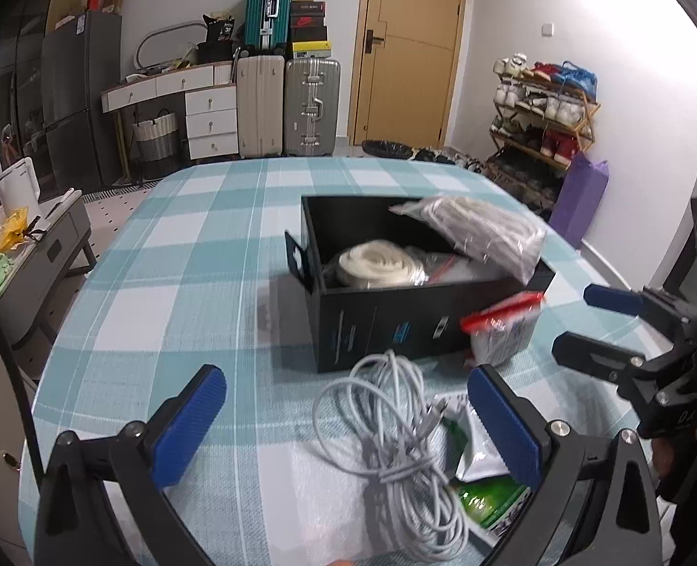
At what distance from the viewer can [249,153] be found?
1.689 metres

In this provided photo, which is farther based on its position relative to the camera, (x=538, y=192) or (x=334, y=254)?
(x=538, y=192)

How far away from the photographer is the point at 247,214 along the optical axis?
0.344m

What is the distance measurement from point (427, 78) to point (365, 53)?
0.590 meters

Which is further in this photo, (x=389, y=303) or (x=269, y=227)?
(x=269, y=227)

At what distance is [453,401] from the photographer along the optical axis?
0.171 meters

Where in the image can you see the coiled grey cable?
[397,440]

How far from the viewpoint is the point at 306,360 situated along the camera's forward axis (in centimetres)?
19.2

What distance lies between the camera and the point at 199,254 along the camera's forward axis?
0.893 feet

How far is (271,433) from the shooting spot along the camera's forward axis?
148 mm

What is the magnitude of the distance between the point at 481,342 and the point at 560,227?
141.4cm

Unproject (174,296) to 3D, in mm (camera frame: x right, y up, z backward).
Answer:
(-153, -12, -222)

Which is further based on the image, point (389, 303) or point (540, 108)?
point (540, 108)

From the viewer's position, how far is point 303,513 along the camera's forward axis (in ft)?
0.374

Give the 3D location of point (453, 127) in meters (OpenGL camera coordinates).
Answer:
(0.979, 1.441, -2.287)

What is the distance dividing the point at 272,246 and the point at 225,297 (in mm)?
84

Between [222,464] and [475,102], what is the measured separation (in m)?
2.647

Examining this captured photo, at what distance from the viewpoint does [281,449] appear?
14.2 centimetres
